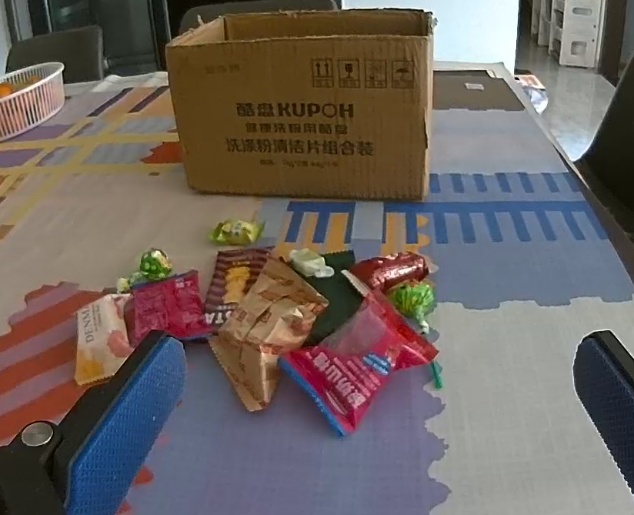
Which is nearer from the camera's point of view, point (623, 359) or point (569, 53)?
point (623, 359)

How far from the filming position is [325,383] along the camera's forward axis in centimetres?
25.1

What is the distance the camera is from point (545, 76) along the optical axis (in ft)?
9.61

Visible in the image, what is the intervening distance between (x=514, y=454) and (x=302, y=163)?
292mm

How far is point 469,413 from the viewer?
24.3 centimetres

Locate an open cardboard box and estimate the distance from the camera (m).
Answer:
(303,104), 0.374 m

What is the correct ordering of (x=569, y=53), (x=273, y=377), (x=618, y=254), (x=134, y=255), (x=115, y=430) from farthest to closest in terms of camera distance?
(x=569, y=53), (x=134, y=255), (x=618, y=254), (x=273, y=377), (x=115, y=430)

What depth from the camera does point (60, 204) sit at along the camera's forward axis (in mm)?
471

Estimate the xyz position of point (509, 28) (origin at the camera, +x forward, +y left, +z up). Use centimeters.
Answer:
(134.4, -62.9, 75.0)

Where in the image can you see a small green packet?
(234, 232)

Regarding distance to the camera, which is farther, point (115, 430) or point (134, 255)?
point (134, 255)

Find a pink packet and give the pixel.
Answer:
(349,374)

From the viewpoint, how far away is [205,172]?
439mm

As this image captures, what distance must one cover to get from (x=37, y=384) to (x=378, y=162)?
0.32 metres

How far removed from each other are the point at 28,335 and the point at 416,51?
37.0 cm

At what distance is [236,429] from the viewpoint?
251 mm

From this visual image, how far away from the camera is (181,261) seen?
37.8 cm

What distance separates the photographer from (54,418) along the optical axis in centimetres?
25.8

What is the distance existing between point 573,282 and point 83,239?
16.71 inches

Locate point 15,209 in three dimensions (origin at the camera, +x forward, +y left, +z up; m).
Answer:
(0.475, 0.356, 0.042)
